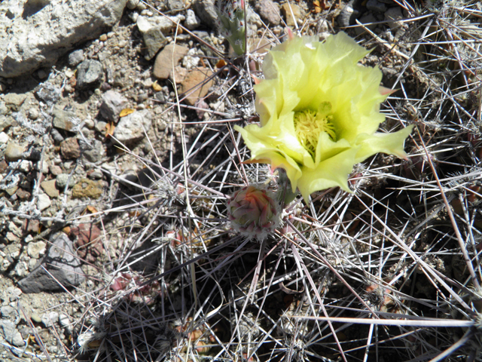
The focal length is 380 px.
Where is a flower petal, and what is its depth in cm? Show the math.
Pixel: (327, 173)
Edges: (300, 191), (357, 151)
Size in the image = sqrt((357 - 300)**2 + (191 - 151)**2) = 70 px
Actual size ~ 2.0 cm
Depth = focal length * actual size / size in the image = 380 * 2.0 / 70 = 10.9 cm
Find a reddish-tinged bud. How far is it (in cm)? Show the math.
Pixel: (254, 212)
Edges: (231, 195), (275, 228)
Size in the image = sqrt((275 - 231)**2 + (228 - 195)**2) = 55 px
Actual size ~ 1.8 cm
Depth = focal length * actual size / size in the image = 380 * 1.8 / 55 = 12.4 cm
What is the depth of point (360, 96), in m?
0.12
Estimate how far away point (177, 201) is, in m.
0.17
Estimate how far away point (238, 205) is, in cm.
12.8
